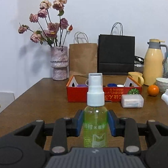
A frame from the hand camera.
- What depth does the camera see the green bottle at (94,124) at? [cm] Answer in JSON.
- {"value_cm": 14.4}
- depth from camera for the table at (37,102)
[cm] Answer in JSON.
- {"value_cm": 54.7}
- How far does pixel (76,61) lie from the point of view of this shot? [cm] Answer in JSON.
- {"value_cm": 91.8}
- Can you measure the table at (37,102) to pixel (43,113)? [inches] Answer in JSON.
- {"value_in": 4.5}
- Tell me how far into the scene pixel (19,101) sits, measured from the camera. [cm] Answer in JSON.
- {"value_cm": 54.1}
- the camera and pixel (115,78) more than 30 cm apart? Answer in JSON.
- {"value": true}
